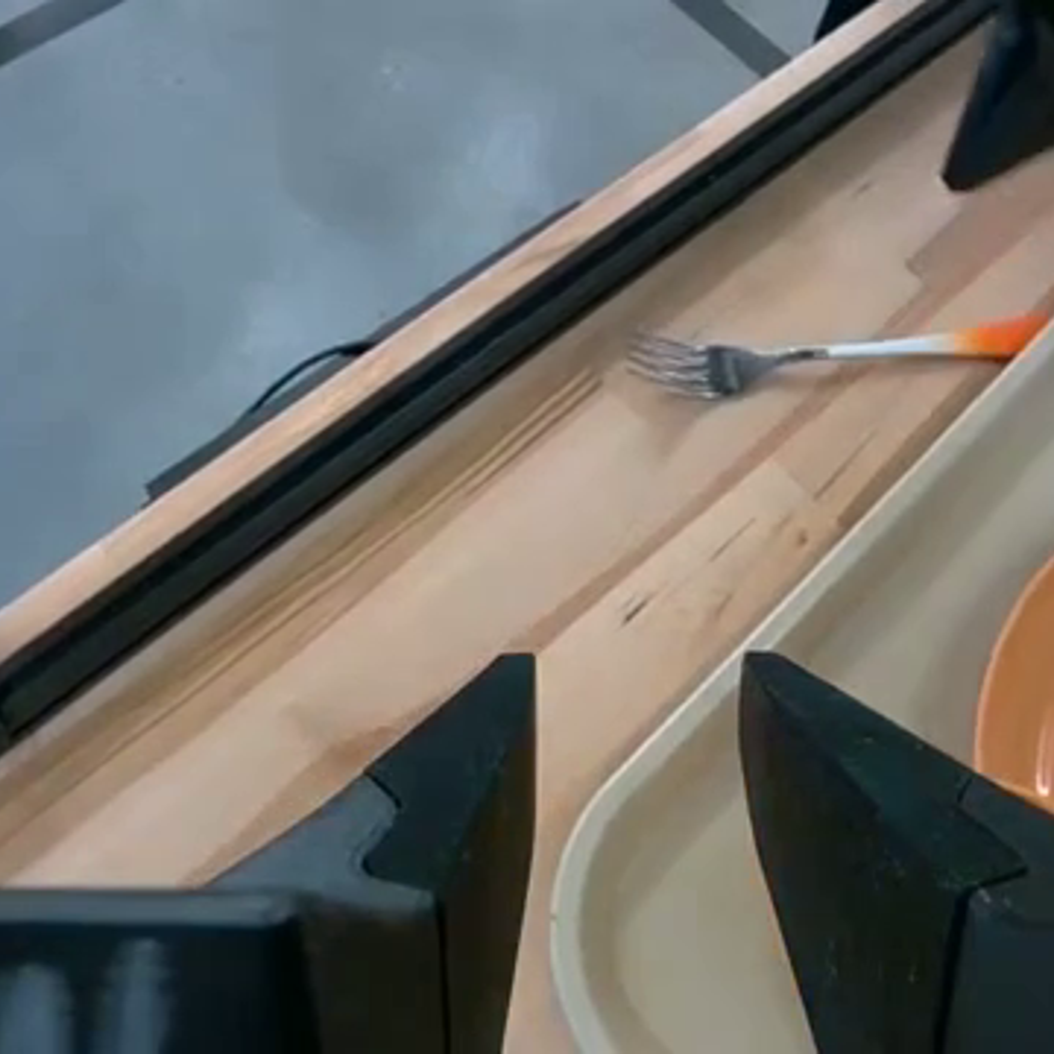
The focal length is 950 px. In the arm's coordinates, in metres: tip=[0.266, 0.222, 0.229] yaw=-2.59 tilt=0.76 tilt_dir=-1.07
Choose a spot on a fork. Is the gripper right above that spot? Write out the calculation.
Fork: pixel (709, 370)
Going straight down, the gripper lands at: (563, 858)
Gap right in the image ~ 0.063 m
Gap up in the image ~ 0.200 m
Image right, in the arm's axes = (cos(yaw), sin(yaw)) = (cos(-2.59), sin(-2.59)) = (-0.852, -0.524)
Image up, in the arm's axes = (-sin(yaw), cos(yaw)) = (0.524, -0.852)
Move = gap right * image right + gap up * image up = 0.063 * (-0.852, -0.524) + 0.200 * (0.524, -0.852) = (0.051, -0.203) m
Target = tip + move = (0.266, 0.222) + (0.051, -0.203) = (0.317, 0.019) m
Length of the move = sqrt(0.051**2 + (-0.203)**2) = 0.209 m
Lined up (within 0.02 m)? 0.209 >= 0.02, so no
